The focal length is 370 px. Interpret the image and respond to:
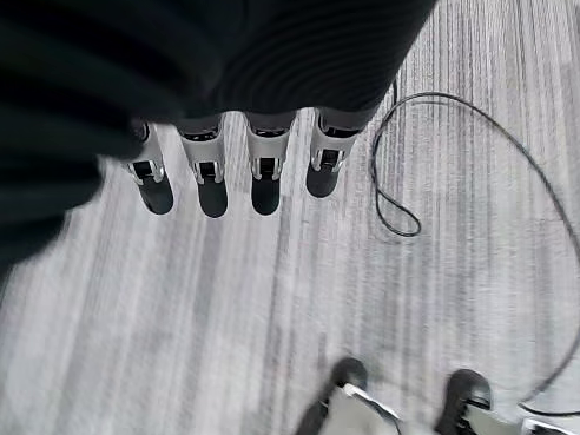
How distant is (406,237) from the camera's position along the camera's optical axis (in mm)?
654

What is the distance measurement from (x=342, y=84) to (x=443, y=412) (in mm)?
599

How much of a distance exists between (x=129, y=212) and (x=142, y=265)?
97 millimetres

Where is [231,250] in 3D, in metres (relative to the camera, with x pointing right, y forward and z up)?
(-0.099, 0.622, -0.056)

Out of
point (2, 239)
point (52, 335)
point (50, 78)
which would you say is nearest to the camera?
point (50, 78)

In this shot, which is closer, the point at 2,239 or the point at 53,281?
the point at 2,239

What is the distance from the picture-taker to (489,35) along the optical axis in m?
0.780

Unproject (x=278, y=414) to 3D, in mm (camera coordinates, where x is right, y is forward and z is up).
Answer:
(-17, 563, -306)

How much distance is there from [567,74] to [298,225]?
0.606 m

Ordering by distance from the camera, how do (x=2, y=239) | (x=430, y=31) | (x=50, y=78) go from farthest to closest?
(x=430, y=31) > (x=2, y=239) > (x=50, y=78)

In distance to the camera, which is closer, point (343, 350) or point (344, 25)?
point (344, 25)

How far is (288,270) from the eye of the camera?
0.620m

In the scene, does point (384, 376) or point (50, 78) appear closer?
point (50, 78)

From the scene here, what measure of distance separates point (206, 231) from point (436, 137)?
444mm

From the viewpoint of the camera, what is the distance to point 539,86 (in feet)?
2.515

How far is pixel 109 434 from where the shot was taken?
535 mm

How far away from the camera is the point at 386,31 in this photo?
2.92 inches

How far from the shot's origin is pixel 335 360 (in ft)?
1.940

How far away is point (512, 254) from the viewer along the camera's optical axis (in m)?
0.671

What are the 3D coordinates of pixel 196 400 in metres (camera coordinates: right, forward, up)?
(-0.146, 0.557, -0.286)

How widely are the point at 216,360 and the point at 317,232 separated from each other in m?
0.269

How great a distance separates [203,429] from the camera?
54.9 centimetres

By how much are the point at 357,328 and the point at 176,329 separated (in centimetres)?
29.5
